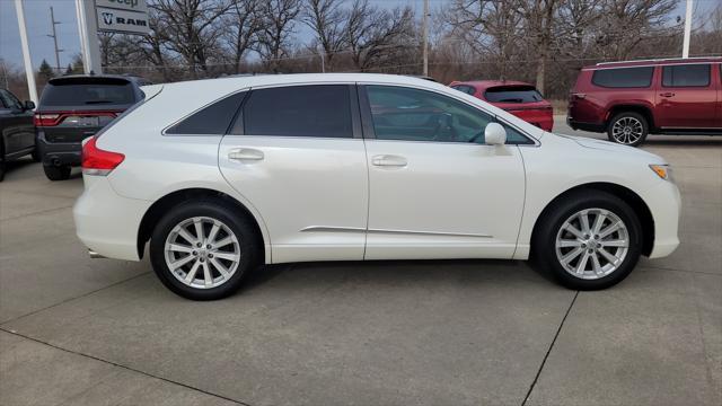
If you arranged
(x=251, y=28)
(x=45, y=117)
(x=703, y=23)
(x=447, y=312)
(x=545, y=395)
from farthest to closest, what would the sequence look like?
(x=251, y=28), (x=703, y=23), (x=45, y=117), (x=447, y=312), (x=545, y=395)

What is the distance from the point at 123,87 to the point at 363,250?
6207mm

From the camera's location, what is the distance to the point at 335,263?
4957 millimetres

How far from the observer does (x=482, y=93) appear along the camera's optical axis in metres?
11.3

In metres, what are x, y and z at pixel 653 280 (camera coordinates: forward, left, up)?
(4.41, -2.32, -0.61)

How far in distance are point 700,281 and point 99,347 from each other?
4381mm

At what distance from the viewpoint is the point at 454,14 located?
35.0 m

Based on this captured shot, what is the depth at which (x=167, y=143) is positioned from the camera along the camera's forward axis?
3988 millimetres

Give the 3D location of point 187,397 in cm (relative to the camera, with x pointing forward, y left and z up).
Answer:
(288, 90, -101)

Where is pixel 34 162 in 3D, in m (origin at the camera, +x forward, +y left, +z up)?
(12.13, 7.14, 0.87)

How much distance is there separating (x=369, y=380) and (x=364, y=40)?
47.0 meters

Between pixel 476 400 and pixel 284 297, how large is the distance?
6.02ft

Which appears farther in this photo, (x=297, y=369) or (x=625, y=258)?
(x=625, y=258)

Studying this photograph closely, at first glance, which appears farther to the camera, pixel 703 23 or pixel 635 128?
pixel 703 23

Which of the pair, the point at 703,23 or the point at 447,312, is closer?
the point at 447,312

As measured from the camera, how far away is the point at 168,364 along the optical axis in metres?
3.22

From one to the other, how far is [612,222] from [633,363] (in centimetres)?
128

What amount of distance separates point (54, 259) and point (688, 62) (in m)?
12.6

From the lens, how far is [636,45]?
101ft

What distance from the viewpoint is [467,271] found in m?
4.68

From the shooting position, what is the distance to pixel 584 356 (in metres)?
3.21

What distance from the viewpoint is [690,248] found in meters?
5.20

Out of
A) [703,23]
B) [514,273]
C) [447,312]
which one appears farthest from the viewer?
[703,23]
